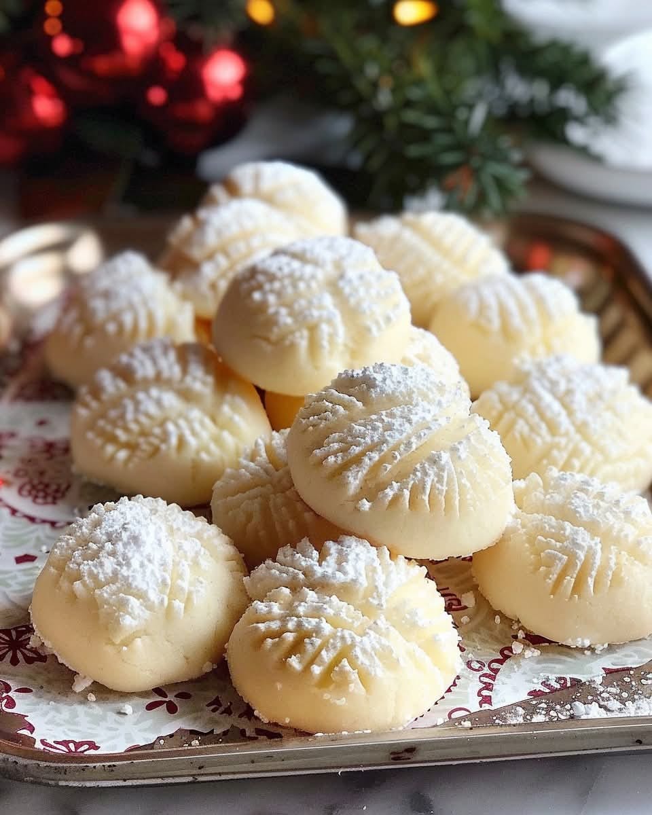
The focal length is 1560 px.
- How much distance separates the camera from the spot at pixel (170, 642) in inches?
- 12.3 in
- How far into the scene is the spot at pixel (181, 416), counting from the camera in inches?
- 14.4 in
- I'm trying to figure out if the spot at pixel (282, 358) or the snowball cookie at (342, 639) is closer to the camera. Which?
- The snowball cookie at (342, 639)
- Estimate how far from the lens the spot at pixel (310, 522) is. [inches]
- 13.0 in
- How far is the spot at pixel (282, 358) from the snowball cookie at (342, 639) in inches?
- 3.0 in
